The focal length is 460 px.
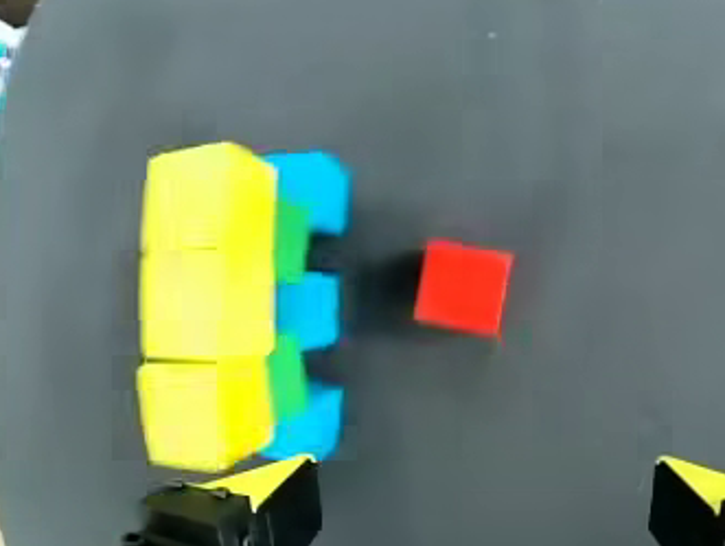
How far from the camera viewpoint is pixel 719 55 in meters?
0.159

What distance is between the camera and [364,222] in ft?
0.671

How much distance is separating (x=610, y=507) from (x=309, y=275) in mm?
165

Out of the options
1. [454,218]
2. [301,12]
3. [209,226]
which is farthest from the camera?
[301,12]

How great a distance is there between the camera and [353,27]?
0.215 m

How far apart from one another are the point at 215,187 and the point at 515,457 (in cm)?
15.7

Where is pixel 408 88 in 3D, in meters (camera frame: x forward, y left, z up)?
(0.203, -0.018, 0.086)

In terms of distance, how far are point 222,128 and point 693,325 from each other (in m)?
0.250

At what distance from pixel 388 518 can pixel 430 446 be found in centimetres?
4.3

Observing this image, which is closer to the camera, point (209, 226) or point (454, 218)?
point (209, 226)

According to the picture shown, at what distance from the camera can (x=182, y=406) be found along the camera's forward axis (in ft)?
0.408

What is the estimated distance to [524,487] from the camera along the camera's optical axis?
0.177 metres

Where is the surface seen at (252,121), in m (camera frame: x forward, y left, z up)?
(0.227, 0.060, 0.077)

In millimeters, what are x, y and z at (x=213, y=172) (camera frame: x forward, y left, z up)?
(124, 43, 28)

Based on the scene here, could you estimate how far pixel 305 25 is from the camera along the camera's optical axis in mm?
223

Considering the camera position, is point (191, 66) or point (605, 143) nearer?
point (605, 143)

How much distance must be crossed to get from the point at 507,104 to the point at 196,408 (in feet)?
0.564

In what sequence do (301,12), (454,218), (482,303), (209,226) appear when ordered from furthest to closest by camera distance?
1. (301,12)
2. (454,218)
3. (482,303)
4. (209,226)

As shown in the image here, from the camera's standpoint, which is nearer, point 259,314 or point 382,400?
point 259,314

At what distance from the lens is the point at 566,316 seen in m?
0.176

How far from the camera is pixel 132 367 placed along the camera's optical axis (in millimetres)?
242

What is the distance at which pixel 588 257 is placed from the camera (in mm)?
175
